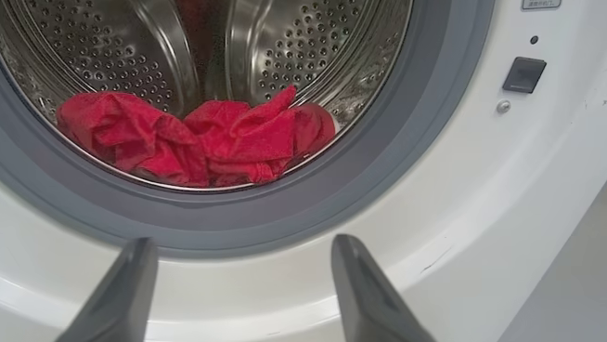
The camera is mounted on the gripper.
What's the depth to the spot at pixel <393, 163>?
32.2 centimeters.
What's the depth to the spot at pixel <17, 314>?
29.6 centimeters.
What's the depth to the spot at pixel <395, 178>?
33.2 centimeters.
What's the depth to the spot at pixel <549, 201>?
32.9 centimeters.
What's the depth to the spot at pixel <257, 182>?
36.3 centimeters.
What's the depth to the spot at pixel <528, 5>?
27.7 centimeters.
